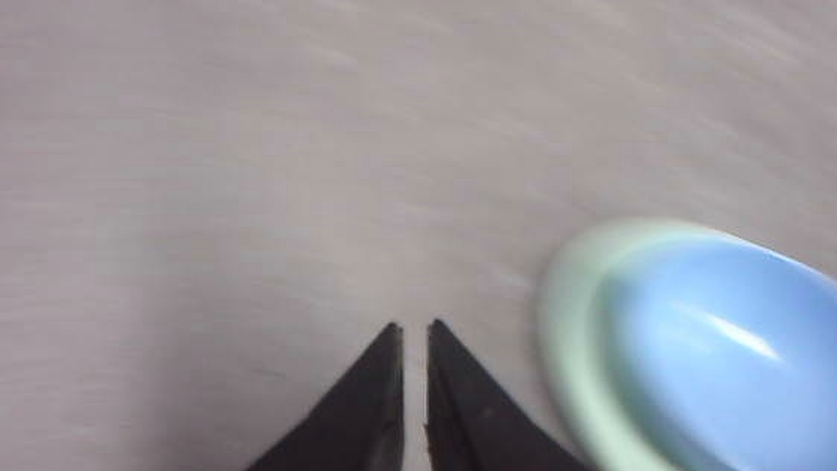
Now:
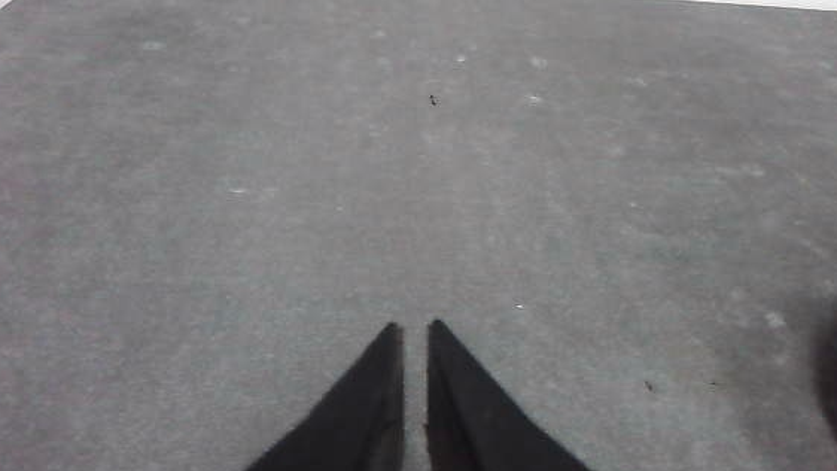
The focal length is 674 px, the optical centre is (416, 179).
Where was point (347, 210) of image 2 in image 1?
[159, 217]
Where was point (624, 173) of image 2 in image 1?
[416, 145]
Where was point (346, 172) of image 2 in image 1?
[156, 170]
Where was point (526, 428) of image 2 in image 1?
on the gripper
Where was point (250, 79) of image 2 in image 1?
[48, 57]
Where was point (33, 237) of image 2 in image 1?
out of view
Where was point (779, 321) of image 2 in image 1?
[521, 287]
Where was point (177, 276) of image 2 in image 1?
out of view
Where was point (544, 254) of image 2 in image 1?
[339, 244]
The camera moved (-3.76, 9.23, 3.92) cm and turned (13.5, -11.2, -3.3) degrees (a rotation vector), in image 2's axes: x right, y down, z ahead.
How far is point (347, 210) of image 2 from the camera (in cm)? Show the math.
Same point in image 1: (159, 217)
Lens distortion: small
Without the rotation = (159, 217) rotated by (-13.5, 11.2, 3.3) degrees = (288, 364)
Shift in y = 364 − 210 = 154 px
Pixels from centre = 364 − 179 = 185 px
Depth = (focal length × move down − pixels from centre × move ahead) / shift = (674 × 9.23 − 185 × 3.92) / 154 = (6221.02 − 725.2) / 154 = 5495.82 / 154 = 35.7 cm
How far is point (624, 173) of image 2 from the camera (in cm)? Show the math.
Same point in image 1: (416, 145)
Lens distortion: small
Without the rotation = (416, 145) rotated by (-13.5, 11.2, 3.3) degrees = (548, 311)
Shift in y = 311 − 173 = 138 px
Pixels from centre = 311 − 179 = 132 px
Depth = (focal length × move down − pixels from centre × move ahead) / shift = (674 × 9.23 − 132 × 3.92) / 138 = (6221.02 − 517.44) / 138 = 5703.58 / 138 = 41.3 cm
